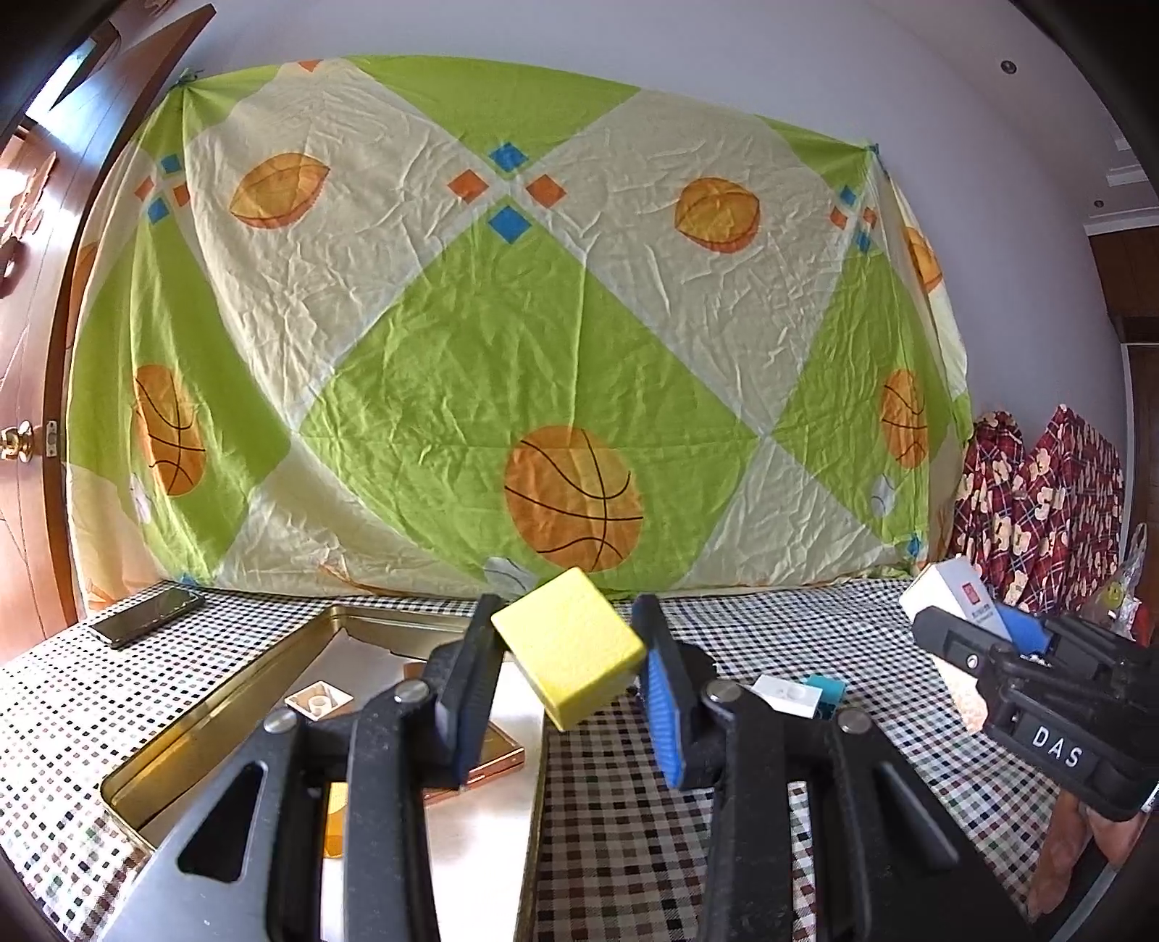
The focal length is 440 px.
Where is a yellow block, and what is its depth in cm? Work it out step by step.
Location: (573, 649)
Edge pixels: (524, 675), (620, 618)
Size in the image = √((620 − 524)² + (675 − 618)²) = 112 px
Physical size ≈ 2.5 cm
Distance = focal length × physical size ÷ size in the image = 440 × 2.5 ÷ 112 = 9.8 cm
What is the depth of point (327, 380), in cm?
40.9
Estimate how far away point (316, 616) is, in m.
0.31
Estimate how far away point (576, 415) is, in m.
0.46
